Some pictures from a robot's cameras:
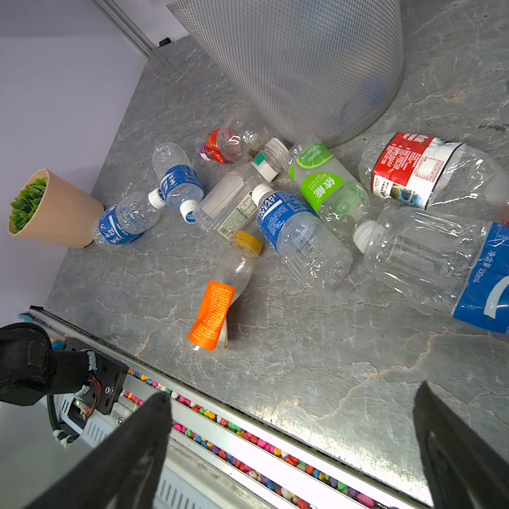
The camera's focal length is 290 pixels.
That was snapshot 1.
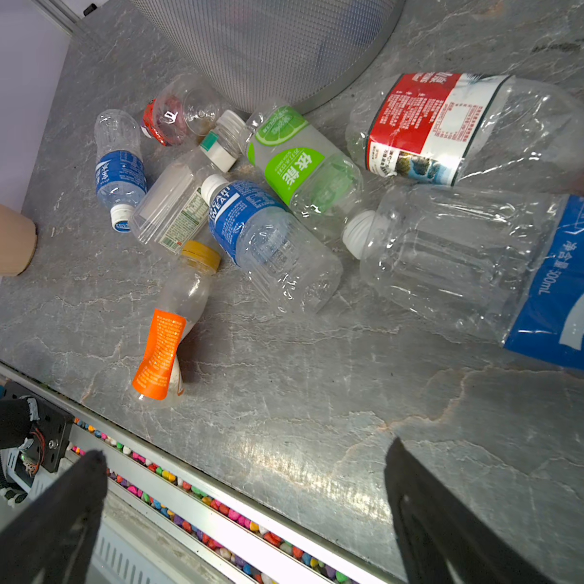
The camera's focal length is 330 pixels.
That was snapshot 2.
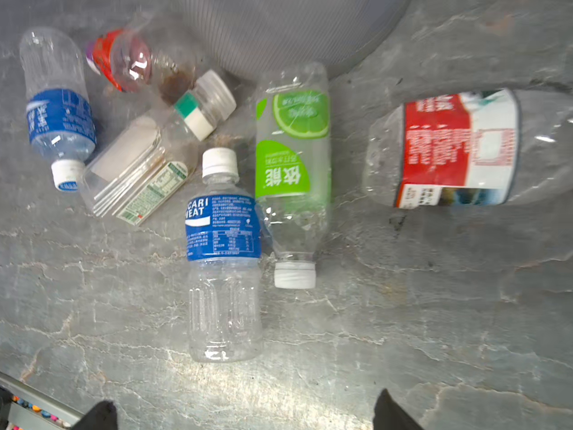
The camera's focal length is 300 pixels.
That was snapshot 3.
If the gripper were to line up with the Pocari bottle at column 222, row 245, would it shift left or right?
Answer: left
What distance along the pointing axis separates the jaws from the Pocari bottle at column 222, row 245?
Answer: 5.7 in
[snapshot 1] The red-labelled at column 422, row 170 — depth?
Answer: 11.2 in
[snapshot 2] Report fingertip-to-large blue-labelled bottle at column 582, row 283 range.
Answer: 7.6 in
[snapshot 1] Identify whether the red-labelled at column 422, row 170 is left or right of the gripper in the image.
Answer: right
